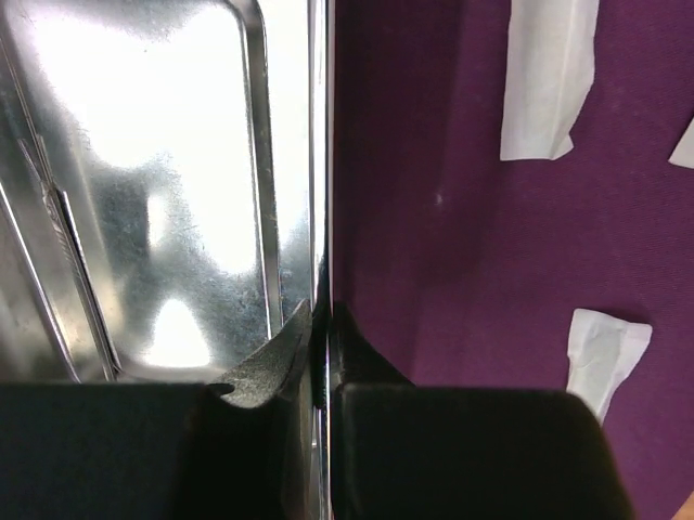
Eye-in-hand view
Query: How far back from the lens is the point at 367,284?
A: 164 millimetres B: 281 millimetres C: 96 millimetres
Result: A
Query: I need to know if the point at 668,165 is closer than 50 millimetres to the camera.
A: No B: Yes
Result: A
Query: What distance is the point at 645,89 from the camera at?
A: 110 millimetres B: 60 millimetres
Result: A
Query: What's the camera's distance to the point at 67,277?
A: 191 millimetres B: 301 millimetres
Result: A
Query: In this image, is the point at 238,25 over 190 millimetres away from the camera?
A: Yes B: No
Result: B
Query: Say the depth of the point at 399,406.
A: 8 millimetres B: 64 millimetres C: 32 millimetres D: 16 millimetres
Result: C
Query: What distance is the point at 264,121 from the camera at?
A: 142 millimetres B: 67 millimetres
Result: A
